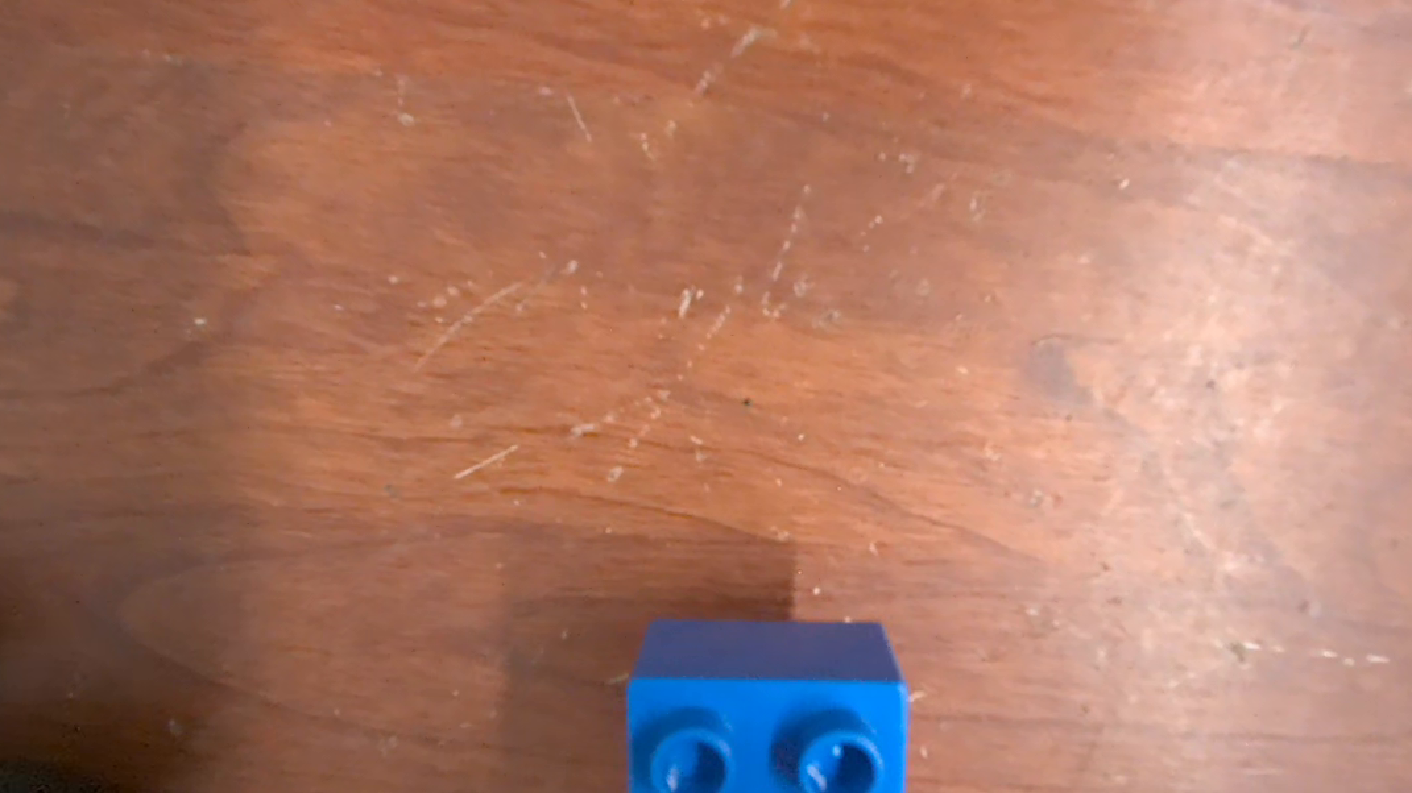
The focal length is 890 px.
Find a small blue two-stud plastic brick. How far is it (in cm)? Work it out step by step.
Position in the image: (765, 709)
Edges: (629, 721), (906, 730)
Apparent span = √((906 - 629)² + (730 - 721)²) = 277 px
Real span ≈ 3.0 cm
Depth = focal length × real span / apparent span = 890 × 3.0 / 277 = 9.6 cm
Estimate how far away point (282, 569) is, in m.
0.14
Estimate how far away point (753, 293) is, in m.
0.13
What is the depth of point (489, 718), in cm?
14.3
